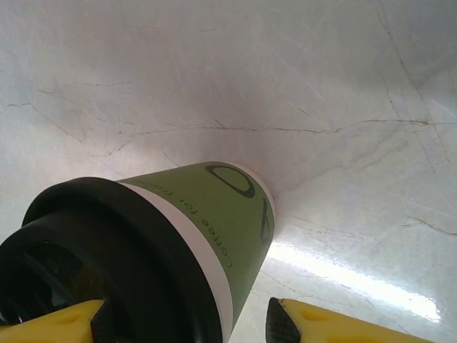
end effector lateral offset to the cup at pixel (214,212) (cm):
1 to the right
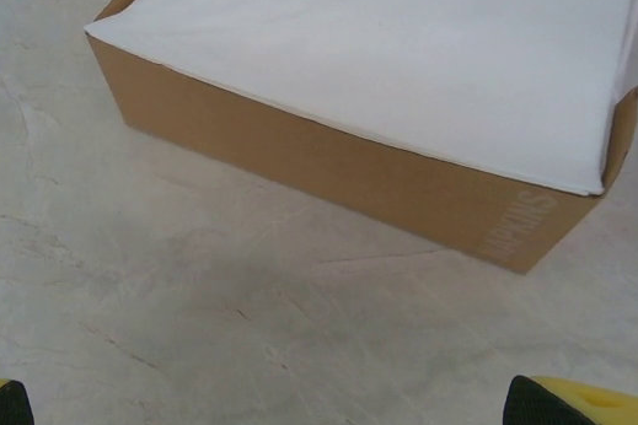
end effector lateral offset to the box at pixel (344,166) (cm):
3 to the right
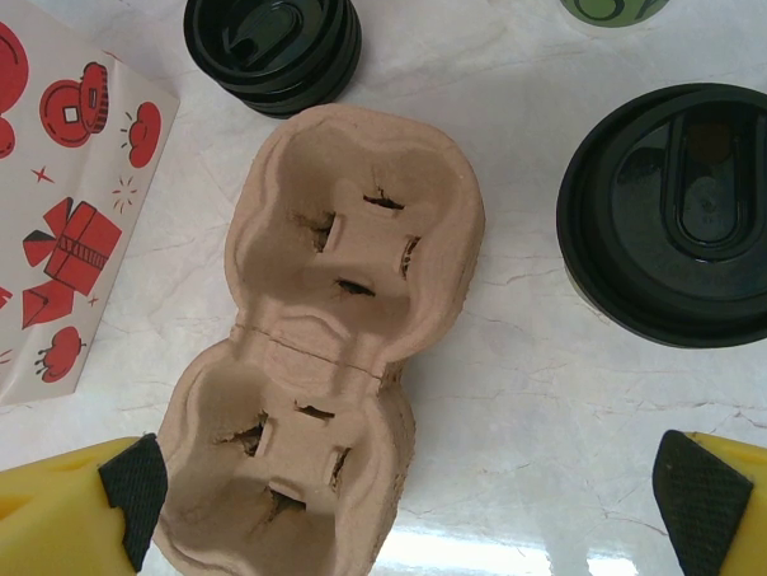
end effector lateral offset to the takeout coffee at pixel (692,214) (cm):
9 to the right
